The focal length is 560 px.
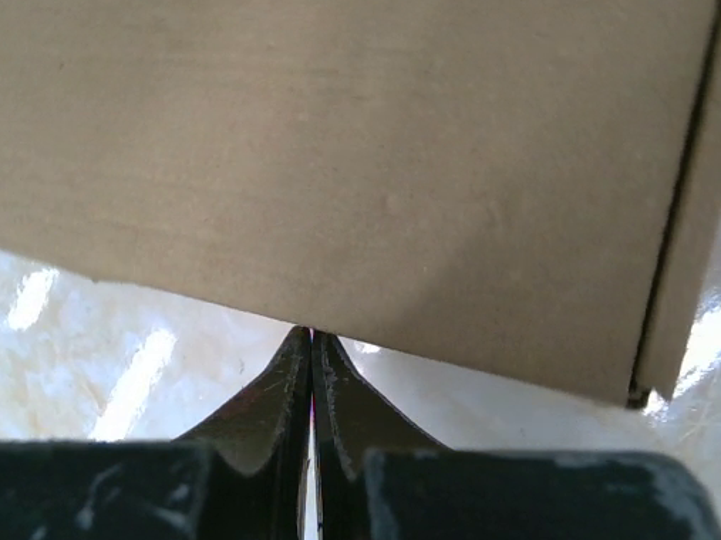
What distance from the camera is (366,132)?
108 millimetres

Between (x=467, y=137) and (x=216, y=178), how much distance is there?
0.182 feet

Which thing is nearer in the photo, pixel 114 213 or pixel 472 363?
pixel 472 363

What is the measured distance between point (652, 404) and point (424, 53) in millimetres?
105

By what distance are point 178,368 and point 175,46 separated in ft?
0.393

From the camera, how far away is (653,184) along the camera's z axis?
0.091 m

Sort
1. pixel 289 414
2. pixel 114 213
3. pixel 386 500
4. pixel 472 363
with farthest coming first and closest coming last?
pixel 114 213, pixel 472 363, pixel 289 414, pixel 386 500

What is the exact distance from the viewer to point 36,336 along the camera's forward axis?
0.748 ft

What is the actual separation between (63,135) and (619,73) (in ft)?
0.415

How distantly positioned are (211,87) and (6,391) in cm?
19.9

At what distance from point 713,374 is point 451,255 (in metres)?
0.080

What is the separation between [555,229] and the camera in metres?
0.098

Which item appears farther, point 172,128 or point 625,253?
point 172,128

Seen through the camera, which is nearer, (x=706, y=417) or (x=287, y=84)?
(x=287, y=84)

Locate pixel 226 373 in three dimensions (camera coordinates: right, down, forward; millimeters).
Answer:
(-47, 36, 193)

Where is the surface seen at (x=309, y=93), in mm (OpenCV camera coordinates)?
(-10, -36, 111)

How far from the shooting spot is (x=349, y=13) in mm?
106

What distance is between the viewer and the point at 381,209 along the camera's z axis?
0.358 ft

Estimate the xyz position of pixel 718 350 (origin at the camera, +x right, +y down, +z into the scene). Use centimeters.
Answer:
(8.5, 1.9, 13.7)

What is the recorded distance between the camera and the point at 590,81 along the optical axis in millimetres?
92

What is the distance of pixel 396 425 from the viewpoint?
0.085 metres

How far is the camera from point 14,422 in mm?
241

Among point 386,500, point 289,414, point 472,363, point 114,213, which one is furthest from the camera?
point 114,213
